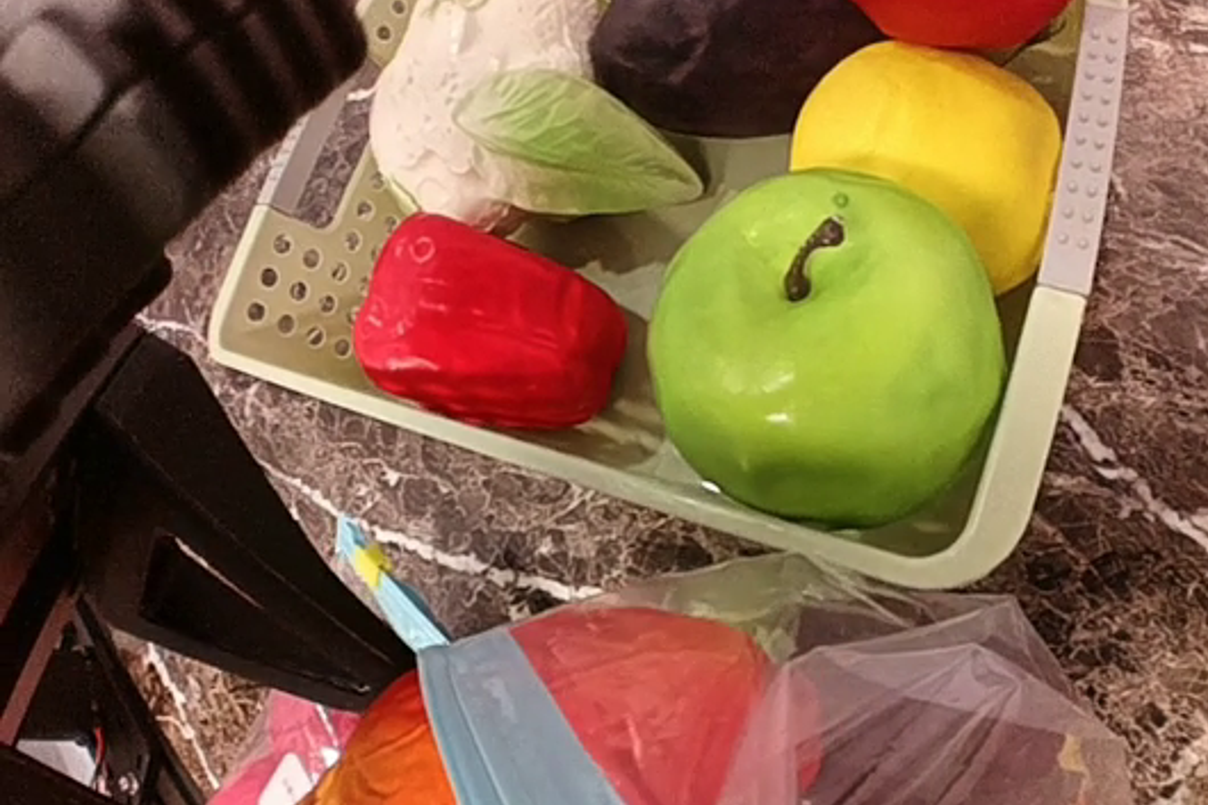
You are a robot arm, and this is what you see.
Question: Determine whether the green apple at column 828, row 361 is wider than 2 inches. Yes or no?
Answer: Yes

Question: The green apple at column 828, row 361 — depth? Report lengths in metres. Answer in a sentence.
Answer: The distance between the lens and the green apple at column 828, row 361 is 0.135 metres.

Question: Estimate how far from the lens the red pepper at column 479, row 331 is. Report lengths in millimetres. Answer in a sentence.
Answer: The depth of the red pepper at column 479, row 331 is 230 millimetres.

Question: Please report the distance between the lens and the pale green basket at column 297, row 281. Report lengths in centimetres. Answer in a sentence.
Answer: Seen from the camera, the pale green basket at column 297, row 281 lies at a depth of 28.5 centimetres.

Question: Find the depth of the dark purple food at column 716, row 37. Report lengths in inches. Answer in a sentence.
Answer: From where the picture was taken, the dark purple food at column 716, row 37 is about 8.1 inches away.

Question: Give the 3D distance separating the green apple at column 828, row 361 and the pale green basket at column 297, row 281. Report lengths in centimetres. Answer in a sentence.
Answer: The distance separating the green apple at column 828, row 361 and the pale green basket at column 297, row 281 is roughly 25.1 centimetres.

